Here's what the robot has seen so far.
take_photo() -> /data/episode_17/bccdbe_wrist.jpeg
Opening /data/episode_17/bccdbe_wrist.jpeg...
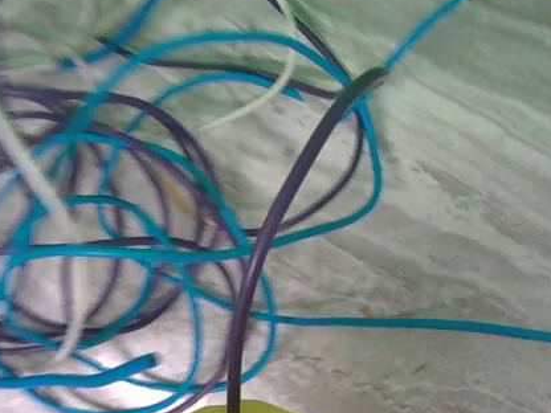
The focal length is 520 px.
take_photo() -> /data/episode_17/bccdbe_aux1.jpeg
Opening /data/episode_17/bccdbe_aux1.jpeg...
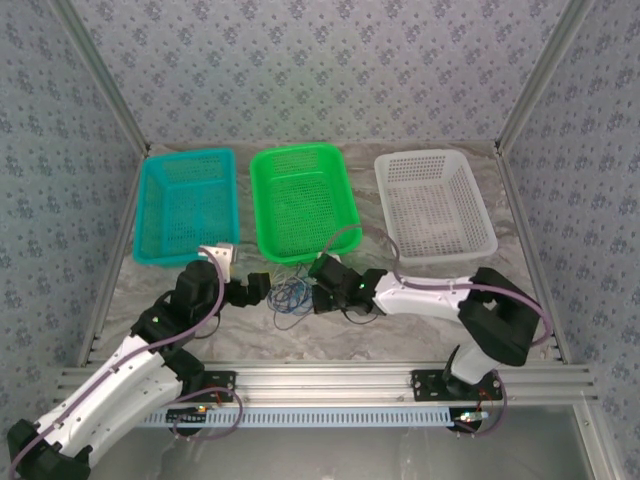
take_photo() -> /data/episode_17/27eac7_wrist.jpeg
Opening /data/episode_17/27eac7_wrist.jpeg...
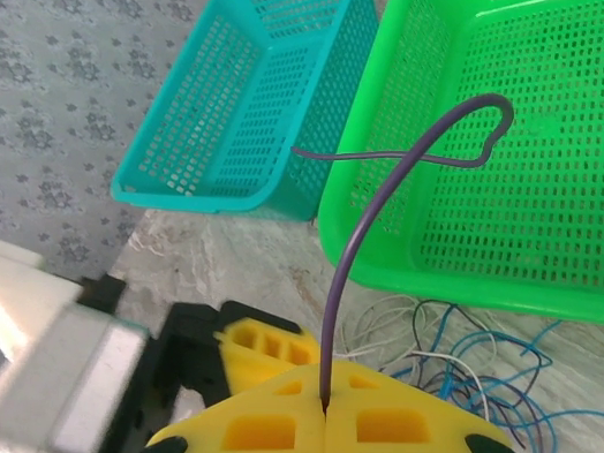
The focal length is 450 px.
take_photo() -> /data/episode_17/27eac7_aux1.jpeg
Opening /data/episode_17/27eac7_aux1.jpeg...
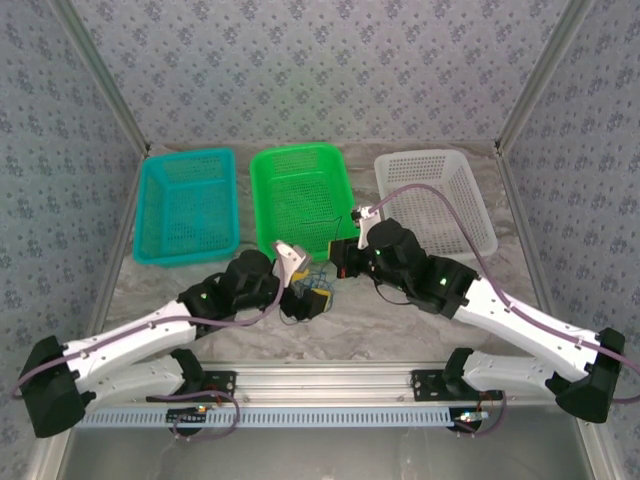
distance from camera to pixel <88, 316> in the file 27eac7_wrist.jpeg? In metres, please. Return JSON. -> {"estimate_m": 0.127}
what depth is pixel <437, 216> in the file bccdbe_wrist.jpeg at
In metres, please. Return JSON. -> {"estimate_m": 0.120}
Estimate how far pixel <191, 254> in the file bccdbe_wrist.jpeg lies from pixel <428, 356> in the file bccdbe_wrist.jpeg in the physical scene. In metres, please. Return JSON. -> {"estimate_m": 0.059}
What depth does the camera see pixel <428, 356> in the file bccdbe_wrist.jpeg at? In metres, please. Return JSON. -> {"estimate_m": 0.118}
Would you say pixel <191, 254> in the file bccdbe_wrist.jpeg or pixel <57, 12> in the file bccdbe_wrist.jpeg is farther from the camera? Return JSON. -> {"estimate": "pixel <57, 12> in the file bccdbe_wrist.jpeg"}
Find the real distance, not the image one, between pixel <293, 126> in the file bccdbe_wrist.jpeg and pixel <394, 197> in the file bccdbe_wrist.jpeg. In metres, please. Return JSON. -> {"estimate_m": 0.029}
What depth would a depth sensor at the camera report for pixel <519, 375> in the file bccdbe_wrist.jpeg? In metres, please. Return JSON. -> {"estimate_m": 0.114}
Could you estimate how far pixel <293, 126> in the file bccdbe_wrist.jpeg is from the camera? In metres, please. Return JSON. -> {"estimate_m": 0.128}
